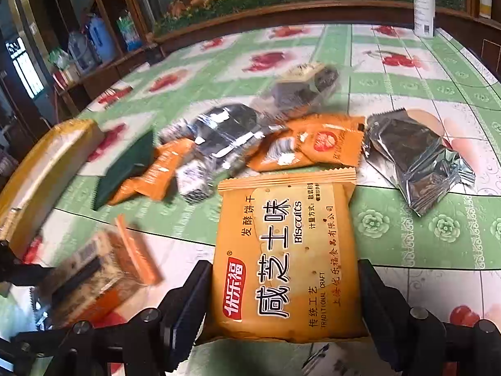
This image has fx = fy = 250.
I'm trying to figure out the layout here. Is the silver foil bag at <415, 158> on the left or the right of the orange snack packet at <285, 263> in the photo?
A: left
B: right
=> B
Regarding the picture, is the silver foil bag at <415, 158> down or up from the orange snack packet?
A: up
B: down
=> A
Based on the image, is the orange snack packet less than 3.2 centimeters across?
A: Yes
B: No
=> B
